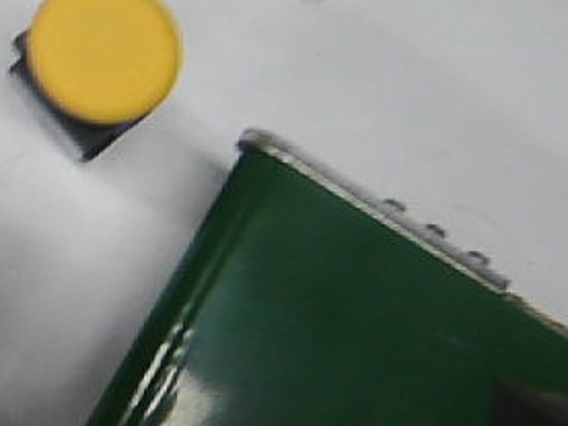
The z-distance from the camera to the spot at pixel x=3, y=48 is 315 mm.
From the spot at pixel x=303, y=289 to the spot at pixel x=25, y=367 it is 100 mm.
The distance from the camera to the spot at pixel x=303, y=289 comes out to 265 mm.
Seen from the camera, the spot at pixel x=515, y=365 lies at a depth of 282 mm.
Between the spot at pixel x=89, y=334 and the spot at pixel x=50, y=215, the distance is 40 mm.
